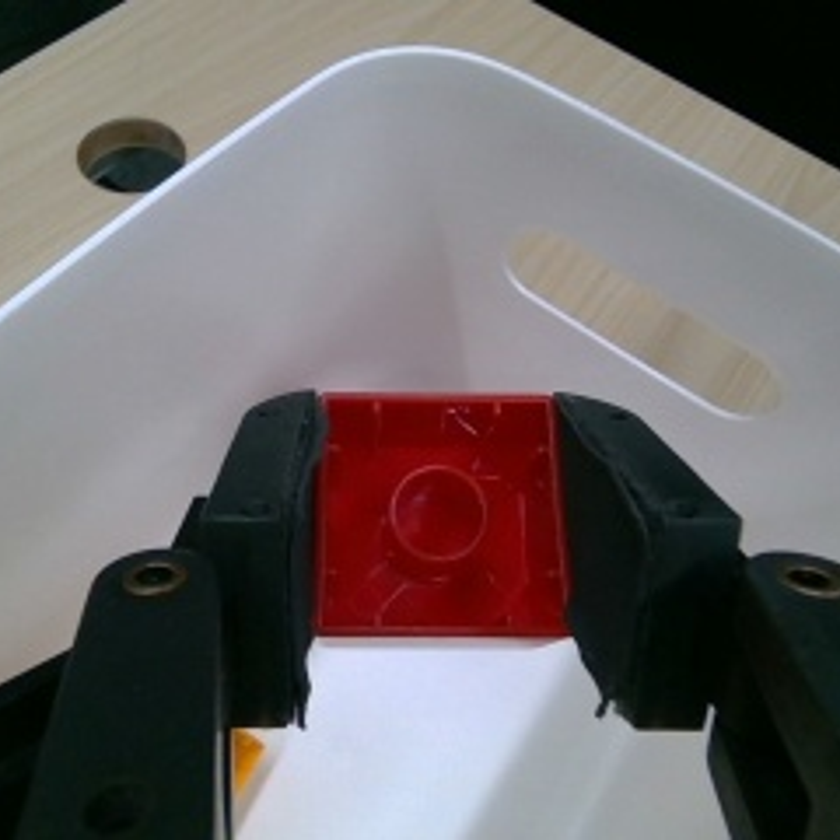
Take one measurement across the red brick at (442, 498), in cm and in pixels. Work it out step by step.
Real size ≈ 3.0 cm
Opposite edges: (442, 397), (442, 635)
Size in pixels = 635 - 397 = 238 px
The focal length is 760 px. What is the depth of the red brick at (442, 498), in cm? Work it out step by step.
Distance = focal length · real size / size in pixels = 760 · 3.0 / 238 = 9.6 cm
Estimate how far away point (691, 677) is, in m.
0.07
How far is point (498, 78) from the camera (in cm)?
18.0
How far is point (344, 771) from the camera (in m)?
0.24
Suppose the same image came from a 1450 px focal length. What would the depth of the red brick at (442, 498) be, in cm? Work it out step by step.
Distance = focal length · real size / size in pixels = 1450 · 3.0 / 238 = 18.3 cm
